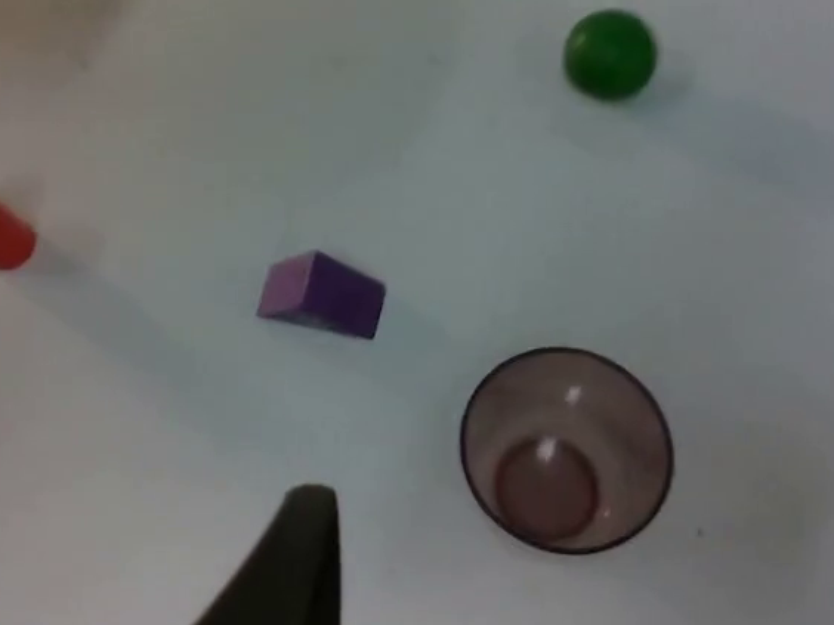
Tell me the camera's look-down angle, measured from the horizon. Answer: About 69°.
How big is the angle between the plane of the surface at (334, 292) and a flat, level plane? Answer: About 47°.
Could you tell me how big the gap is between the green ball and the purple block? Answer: About 13.8 cm.
